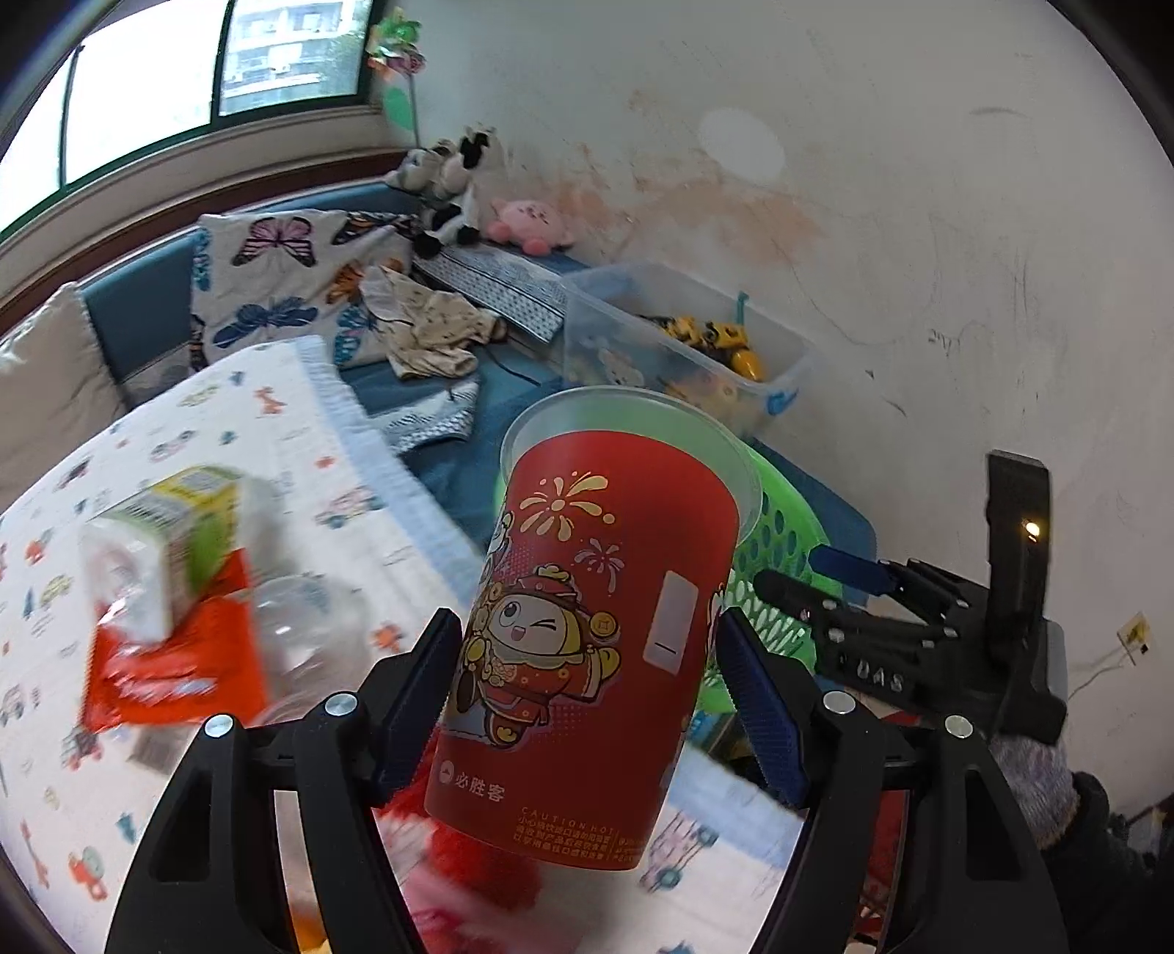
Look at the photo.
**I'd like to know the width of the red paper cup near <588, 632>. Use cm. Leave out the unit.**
5.8

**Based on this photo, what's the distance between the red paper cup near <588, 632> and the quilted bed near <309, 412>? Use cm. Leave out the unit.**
35.8

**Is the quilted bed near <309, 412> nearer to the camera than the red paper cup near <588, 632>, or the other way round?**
red paper cup

